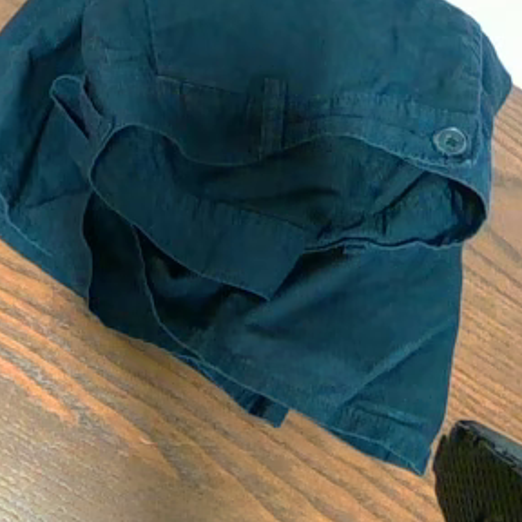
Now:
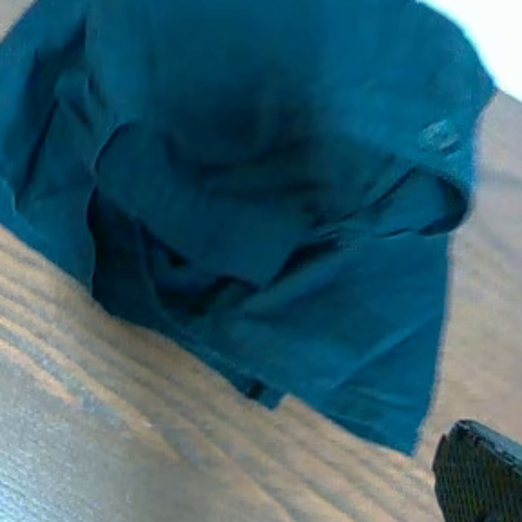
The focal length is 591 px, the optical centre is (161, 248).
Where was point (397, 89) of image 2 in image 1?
[408, 91]
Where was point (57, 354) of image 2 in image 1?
[51, 368]
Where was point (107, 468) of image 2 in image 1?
[104, 488]
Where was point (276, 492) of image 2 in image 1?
[280, 511]
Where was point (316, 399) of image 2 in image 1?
[322, 416]
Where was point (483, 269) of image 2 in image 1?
[494, 277]
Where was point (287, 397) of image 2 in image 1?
[291, 413]
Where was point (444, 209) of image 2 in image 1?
[456, 217]
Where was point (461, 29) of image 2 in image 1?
[474, 26]
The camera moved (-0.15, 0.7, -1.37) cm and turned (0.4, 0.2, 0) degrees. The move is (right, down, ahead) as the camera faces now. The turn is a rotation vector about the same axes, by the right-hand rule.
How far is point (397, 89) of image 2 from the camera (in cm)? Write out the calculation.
Match in image 1: (408, 91)
Lens distortion: small
With the camera's turn undone = (408, 91) rotated by (-0.4, -0.2, 0) degrees = (405, 96)
Parallax in x = 405 − 397 = 8 px, too small to triangulate
Depth by eye ≈ 31.4 cm
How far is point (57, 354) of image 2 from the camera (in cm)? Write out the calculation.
Match in image 1: (51, 368)
Lens distortion: small
With the camera's turn undone = (51, 368) rotated by (-0.4, -0.2, 0) degrees = (49, 372)
Parallax in y = 372 − 354 = 18 px
Pixels from centre = 372 − 248 = 124 px
Depth = (focal length × move down − pixels from centre × move ahead) / parallax = (591 × 0.7 − 124 × (-1.37)) / 18 = (413.7 − (-169.88)) / 18 = 583.58 / 18 = 32.4 cm
